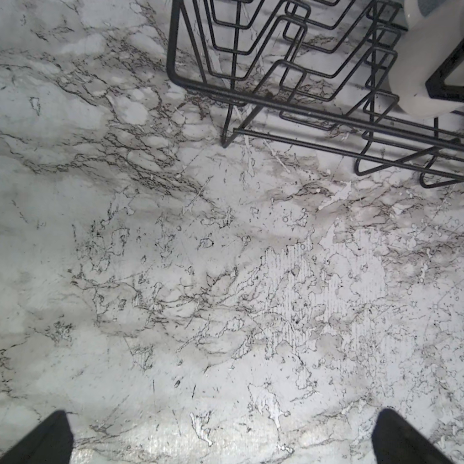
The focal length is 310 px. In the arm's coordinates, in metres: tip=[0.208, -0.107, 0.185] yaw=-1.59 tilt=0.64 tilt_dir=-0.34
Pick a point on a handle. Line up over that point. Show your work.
Handle: pixel (414, 15)
Going straight down, the gripper lands at: (168, 343)
Gap right in the picture ≈ 0.216 m
Gap up in the picture ≈ 0.280 m
Picture right, in the arm's axes = (cos(yaw), sin(yaw)) = (cos(-1.59), sin(-1.59)) = (-0.019, -1.000)
Picture up, in the arm's axes = (-sin(yaw), cos(yaw)) = (1.000, -0.019)
Move = gap right × picture right + gap up × picture up = 0.216 × (-0.019, -1.000) + 0.280 × (1.000, -0.019) = (0.276, -0.221) m
New position = tip + move = (0.208, -0.107) + (0.276, -0.221) = (0.484, -0.328) m
Distance to move = √(0.276² + (-0.221)²) = 0.354 m
Lined up before moving (within 0.02 m)? 0.354 ≥ 0.02, so no
